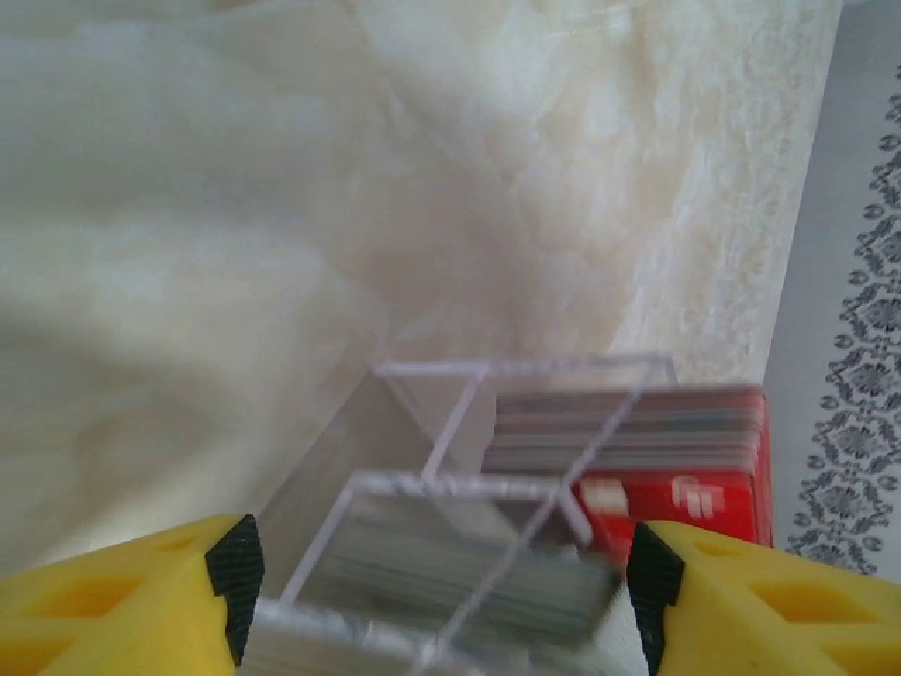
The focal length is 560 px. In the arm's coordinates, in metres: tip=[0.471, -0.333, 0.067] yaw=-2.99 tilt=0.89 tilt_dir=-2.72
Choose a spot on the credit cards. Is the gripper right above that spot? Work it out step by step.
Credit cards: pixel (627, 431)
Spot straight below the gripper: (285, 463)
Offset right in the image ≈ 0.038 m
Offset up in the image ≈ 0.012 m
Image right, in the arm's axes = (cos(yaw), sin(yaw)) = (cos(-2.99), sin(-2.99)) = (-0.989, -0.151)
Image up, in the arm's axes = (-sin(yaw), cos(yaw)) = (0.151, -0.989)
Move = offset right * image right + offset up * image up = 0.038 * (-0.989, -0.151) + 0.012 * (0.151, -0.989) = (-0.036, -0.018) m
Target = tip + move = (0.471, -0.333) + (-0.036, -0.018) = (0.435, -0.351) m
Distance to move = sqrt((-0.036)^2 + (-0.018)^2) = 0.040 m
Lined up (within 0.02 m)? 0.040 >= 0.02, so no
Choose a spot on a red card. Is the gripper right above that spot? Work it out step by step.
Red card: pixel (677, 500)
Spot straight below the gripper: (285, 463)
Offset right in the image ≈ 0.037 m
Offset up in the image ≈ 0.001 m
Image right, in the arm's axes = (cos(yaw), sin(yaw)) = (cos(-2.99), sin(-2.99)) = (-0.989, -0.151)
Image up, in the arm's axes = (-sin(yaw), cos(yaw)) = (0.151, -0.989)
Move = offset right * image right + offset up * image up = 0.037 * (-0.989, -0.151) + 0.001 * (0.151, -0.989) = (-0.036, -0.007) m
Target = tip + move = (0.471, -0.333) + (-0.036, -0.007) = (0.435, -0.340) m
Distance to move = sqrt((-0.036)^2 + (-0.007)^2) = 0.037 m
Lined up (within 0.02 m)? 0.037 >= 0.02, so no
